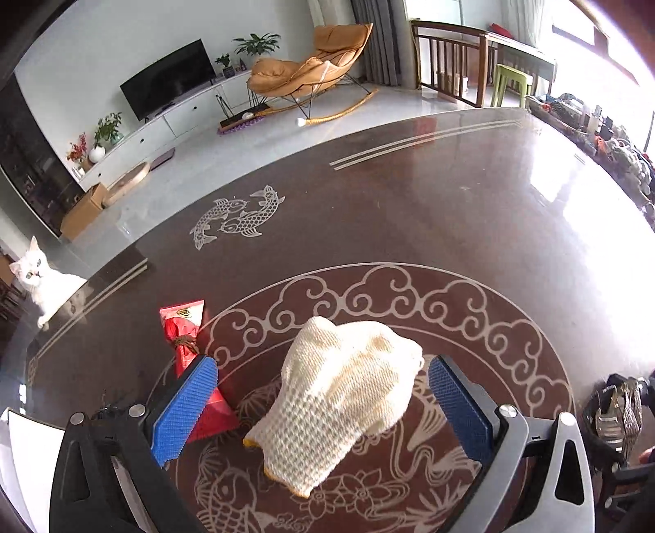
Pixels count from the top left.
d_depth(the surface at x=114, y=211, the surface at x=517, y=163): 133.5 centimeters
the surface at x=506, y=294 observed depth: 16.1 centimeters
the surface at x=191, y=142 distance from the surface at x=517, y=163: 237.4 centimeters
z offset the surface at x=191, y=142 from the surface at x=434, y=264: 159.6 centimeters
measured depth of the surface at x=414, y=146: 27.9 centimeters
